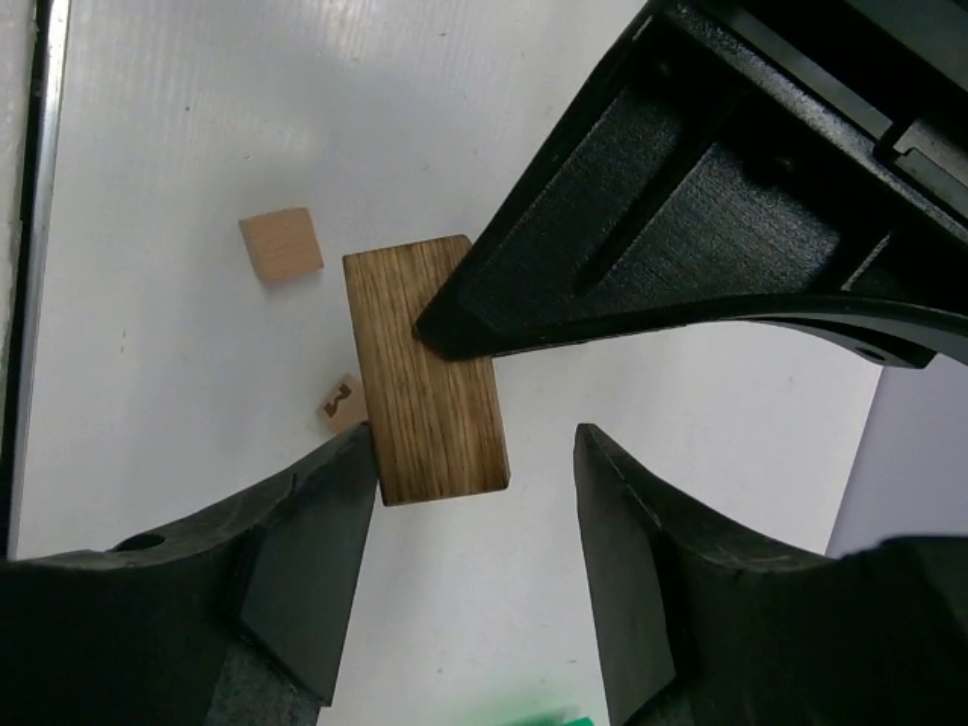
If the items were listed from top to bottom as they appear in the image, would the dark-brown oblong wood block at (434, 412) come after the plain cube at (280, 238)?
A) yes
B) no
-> A)
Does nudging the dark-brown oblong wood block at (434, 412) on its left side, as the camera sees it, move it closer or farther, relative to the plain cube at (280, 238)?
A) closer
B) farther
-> B)
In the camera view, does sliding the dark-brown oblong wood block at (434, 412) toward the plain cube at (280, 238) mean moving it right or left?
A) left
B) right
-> A)
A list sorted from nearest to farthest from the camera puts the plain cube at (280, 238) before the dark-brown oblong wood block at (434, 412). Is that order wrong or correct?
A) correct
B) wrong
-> B)
